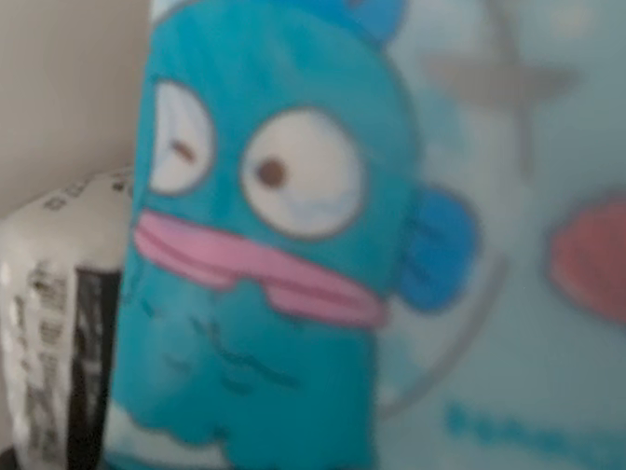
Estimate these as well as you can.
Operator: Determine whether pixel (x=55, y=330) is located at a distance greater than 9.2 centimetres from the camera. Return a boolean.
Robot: False
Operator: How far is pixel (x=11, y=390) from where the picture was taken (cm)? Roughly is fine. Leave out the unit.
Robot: 7
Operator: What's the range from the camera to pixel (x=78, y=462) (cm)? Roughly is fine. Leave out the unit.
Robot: 7
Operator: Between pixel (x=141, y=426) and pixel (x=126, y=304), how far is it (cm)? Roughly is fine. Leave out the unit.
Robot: 1
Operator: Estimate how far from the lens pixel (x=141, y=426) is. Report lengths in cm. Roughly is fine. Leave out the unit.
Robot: 7
